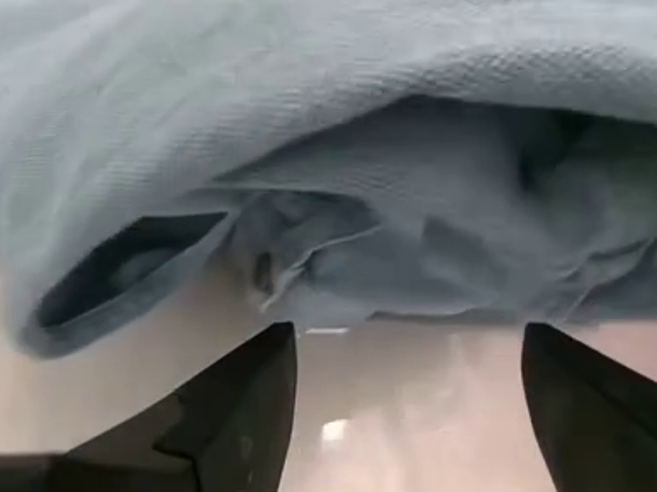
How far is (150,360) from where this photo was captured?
0.869 feet

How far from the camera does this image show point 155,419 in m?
0.067

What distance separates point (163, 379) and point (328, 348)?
0.275 feet

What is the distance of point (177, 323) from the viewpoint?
27.5 cm

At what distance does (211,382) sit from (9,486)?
0.043 meters

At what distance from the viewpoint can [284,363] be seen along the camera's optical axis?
0.300 ft

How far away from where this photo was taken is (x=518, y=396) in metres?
0.308

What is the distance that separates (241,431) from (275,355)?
0.058 feet

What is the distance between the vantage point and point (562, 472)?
0.084 metres

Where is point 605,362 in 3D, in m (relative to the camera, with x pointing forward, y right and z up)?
(0.082, 0.043, -0.018)

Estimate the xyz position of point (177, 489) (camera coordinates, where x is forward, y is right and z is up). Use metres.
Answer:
(0.053, -0.015, -0.024)

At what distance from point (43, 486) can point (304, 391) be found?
0.253 metres

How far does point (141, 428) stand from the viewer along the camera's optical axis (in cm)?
6.5

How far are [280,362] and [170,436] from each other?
0.092 ft

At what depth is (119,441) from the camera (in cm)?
6.2

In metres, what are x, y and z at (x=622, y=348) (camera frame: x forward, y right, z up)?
(0.337, 0.187, -0.065)

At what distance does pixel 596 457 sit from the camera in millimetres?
76
